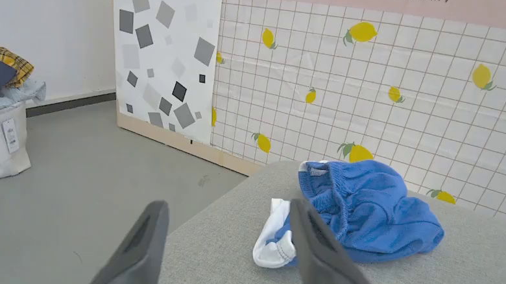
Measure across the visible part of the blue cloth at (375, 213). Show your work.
Actual span ≈ 12.0 cm
Endpoints: (337, 161), (407, 255)
Apparent span = √((407 − 337)² + (255 − 161)²) = 117 px
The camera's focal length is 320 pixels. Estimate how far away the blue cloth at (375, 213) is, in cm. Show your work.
Distance from the camera = focal length × actual span ÷ apparent span = 320 × 12.0 ÷ 117 = 32.8 cm
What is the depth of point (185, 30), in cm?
116.6
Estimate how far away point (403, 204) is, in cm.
32.0
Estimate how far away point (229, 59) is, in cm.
111.4
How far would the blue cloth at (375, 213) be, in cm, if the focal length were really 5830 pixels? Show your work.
Distance from the camera = focal length × actual span ÷ apparent span = 5830 × 12.0 ÷ 117 = 597.9 cm
